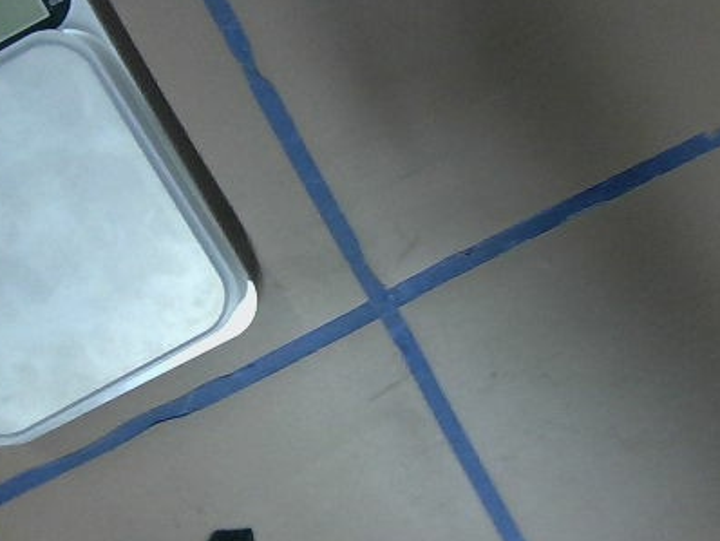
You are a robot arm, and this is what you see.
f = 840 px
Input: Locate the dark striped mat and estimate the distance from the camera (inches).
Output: Not visible.
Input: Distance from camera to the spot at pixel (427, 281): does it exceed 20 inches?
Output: No.
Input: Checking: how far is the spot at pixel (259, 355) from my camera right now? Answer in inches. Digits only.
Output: 16.5
